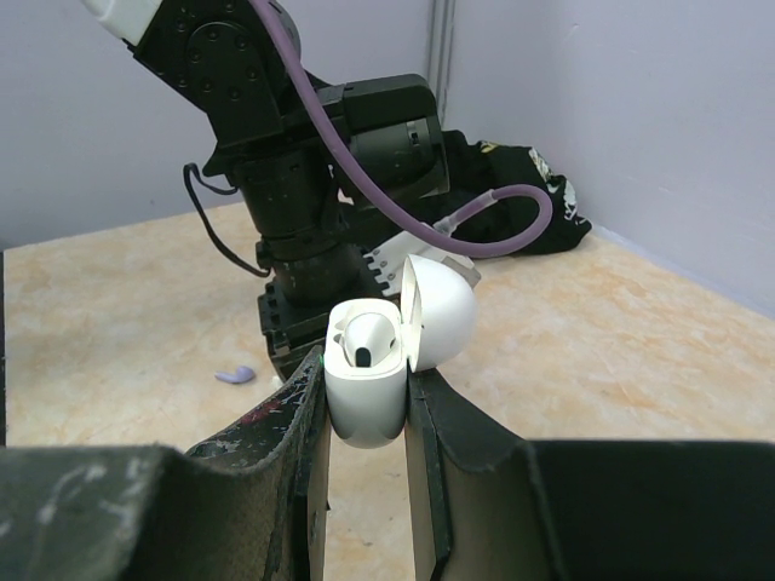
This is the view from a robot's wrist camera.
- grip width for the earbud seen at (369, 333): 0.013 m.
- lens-to-lid seen at (437, 297) distance: 0.113 m.
- the earbud seen at (369, 333) camera distance: 0.116 m.
